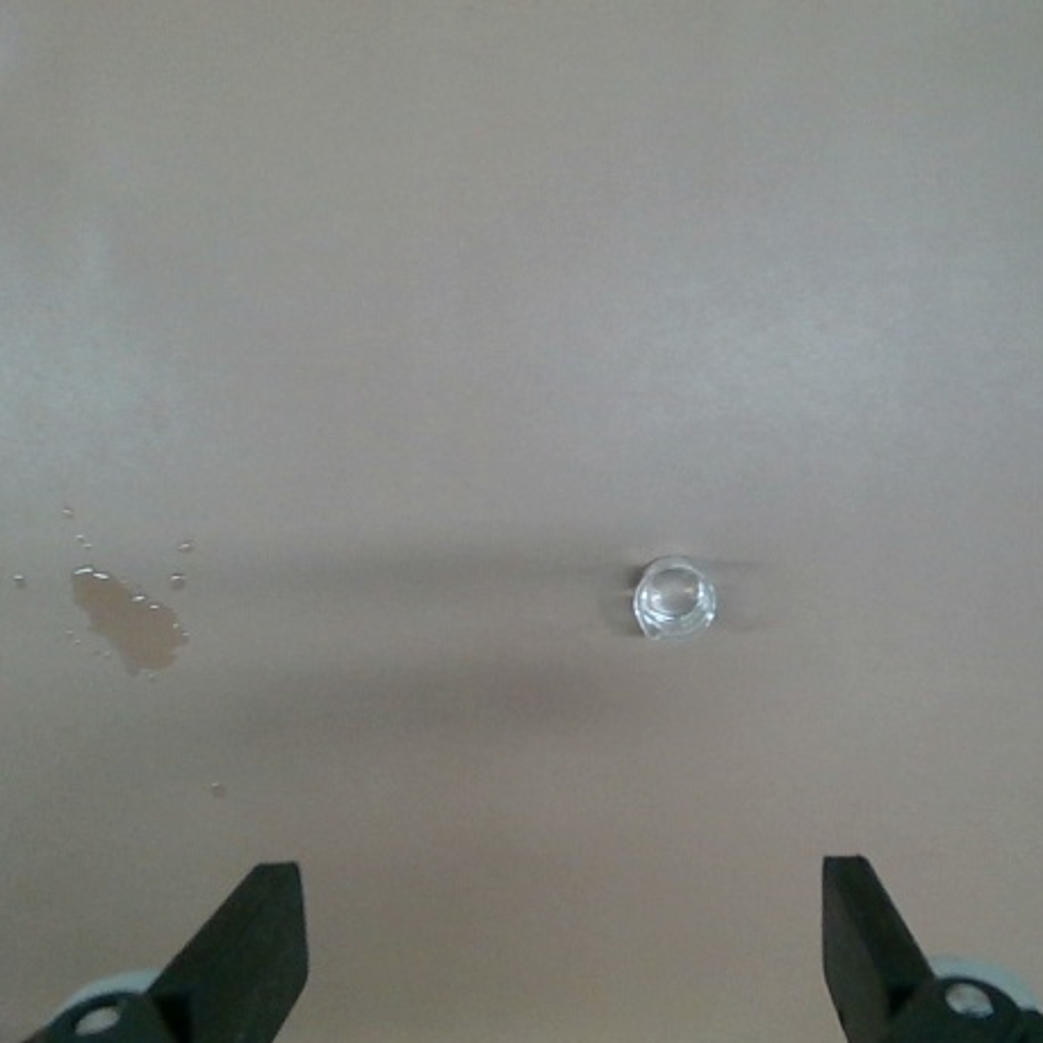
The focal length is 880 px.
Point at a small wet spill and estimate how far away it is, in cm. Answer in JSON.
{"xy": [142, 627], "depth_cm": 62.4}
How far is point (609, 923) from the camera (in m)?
0.64
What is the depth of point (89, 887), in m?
0.65
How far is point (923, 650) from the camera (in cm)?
61.0
